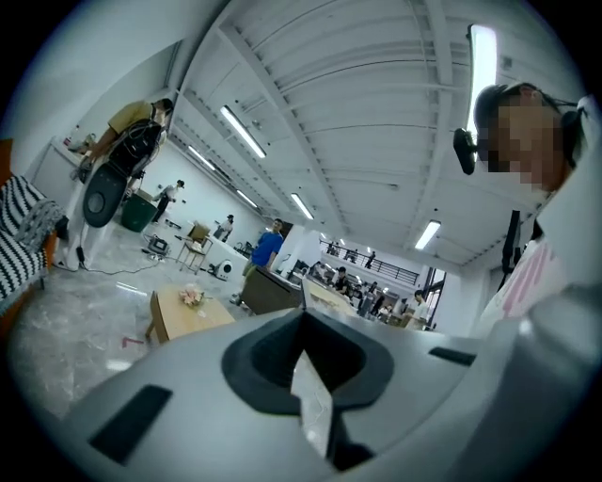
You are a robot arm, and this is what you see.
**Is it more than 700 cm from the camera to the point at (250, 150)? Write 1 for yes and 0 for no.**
0

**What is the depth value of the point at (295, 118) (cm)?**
164.5 cm

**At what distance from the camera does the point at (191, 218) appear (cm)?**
395.2 cm

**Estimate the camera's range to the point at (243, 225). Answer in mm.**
4889 mm

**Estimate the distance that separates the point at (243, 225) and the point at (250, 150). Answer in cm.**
273.4 cm

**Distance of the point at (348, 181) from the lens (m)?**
2.429 m

